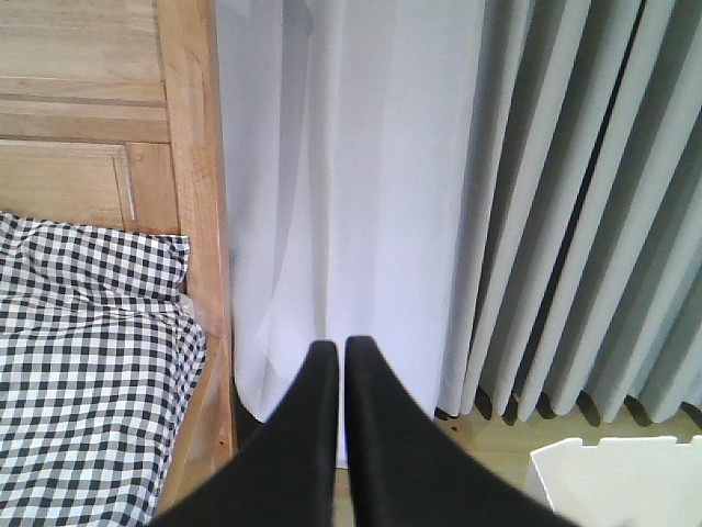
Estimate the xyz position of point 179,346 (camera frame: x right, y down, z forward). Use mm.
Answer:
(-226, 149, 773)

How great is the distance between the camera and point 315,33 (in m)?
0.832

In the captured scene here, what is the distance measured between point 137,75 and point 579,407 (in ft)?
4.114

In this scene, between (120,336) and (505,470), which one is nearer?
(120,336)

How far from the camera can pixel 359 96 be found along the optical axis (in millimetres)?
836

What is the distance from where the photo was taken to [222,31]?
0.839 metres

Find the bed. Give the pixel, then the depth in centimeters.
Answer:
[185, 220], 83.8 centimeters

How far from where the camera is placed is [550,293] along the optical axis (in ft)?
3.755

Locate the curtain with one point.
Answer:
[461, 198]

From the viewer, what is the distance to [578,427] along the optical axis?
4.339ft

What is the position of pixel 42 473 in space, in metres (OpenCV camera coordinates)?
(-0.305, 0.239, 0.563)

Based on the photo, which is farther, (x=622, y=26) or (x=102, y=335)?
(x=622, y=26)

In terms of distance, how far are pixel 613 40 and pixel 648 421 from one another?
3.070ft

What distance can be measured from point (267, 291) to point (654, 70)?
80.6 cm

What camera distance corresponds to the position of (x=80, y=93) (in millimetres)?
756

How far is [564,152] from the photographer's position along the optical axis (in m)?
1.026

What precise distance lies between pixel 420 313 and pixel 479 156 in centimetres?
30.8

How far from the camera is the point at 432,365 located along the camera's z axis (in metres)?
1.057

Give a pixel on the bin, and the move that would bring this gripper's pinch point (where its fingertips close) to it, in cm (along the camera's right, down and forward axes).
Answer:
[614,478], offset (37.5, 29.2, 62.7)
